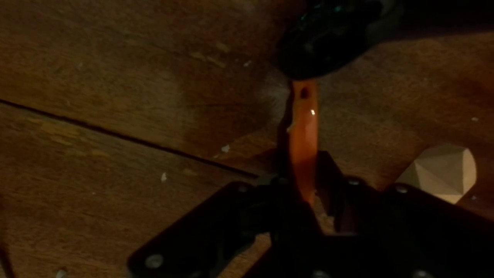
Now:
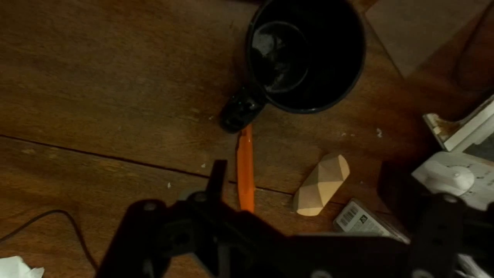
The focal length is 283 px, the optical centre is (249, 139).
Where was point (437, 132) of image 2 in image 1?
out of view
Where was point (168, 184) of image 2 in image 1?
[162, 176]
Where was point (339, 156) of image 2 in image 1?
[464, 150]
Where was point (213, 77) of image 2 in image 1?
out of view
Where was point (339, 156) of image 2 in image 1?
[465, 150]
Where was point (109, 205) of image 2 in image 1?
[57, 204]
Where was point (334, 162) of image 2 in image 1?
[446, 161]
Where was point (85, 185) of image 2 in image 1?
[13, 164]
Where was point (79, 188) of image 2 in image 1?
[2, 169]
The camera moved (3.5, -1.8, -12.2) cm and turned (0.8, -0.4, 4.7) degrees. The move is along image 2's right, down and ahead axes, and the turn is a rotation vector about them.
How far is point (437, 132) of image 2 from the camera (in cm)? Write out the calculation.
Same point in image 1: out of view, so can't triangulate
Estimated depth ≈ 28.8 cm
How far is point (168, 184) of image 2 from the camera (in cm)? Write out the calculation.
Same point in image 1: (162, 176)
Lens distortion: small
Without the rotation = (162, 176) rotated by (-0.8, 0.4, -4.7) degrees = (167, 187)
Parallax in y = 187 − 184 = 3 px, too small to triangulate
Estimated depth ≈ 28.7 cm
